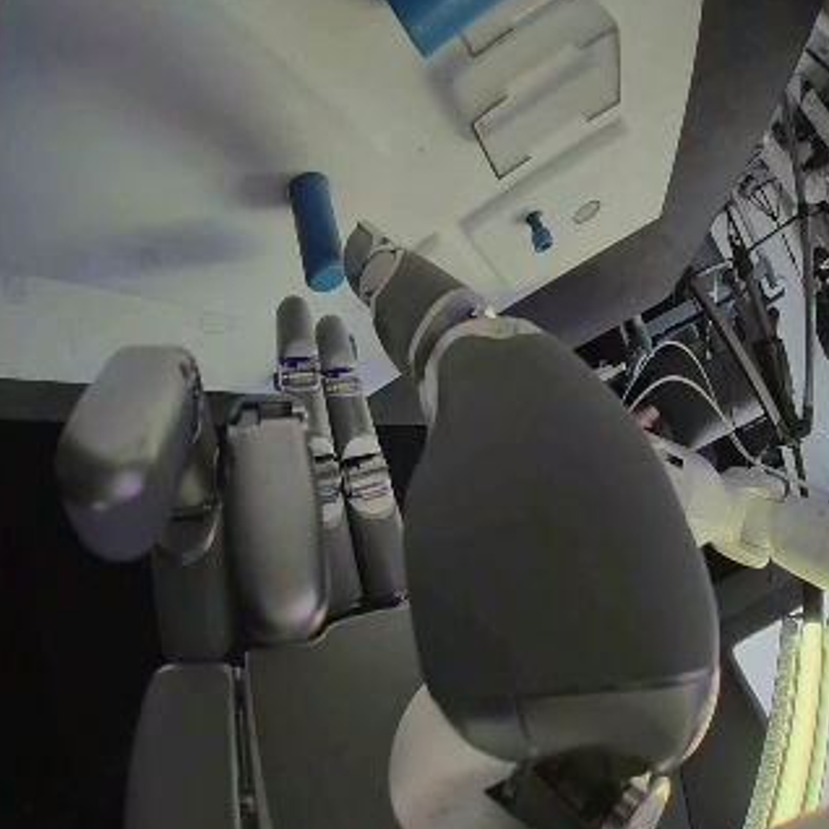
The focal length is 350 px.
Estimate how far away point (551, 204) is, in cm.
21.0
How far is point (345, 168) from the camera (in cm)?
14.3
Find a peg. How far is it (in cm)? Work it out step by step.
Pixel: (316, 228)
Edges: (305, 172), (328, 290)
Size in the image = √((328 − 305)² + (290 − 172)²) = 120 px
True size ≈ 4.5 cm
Depth = focal length × true size ÷ size in the image = 350 × 4.5 ÷ 120 = 13.1 cm
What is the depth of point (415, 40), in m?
0.075
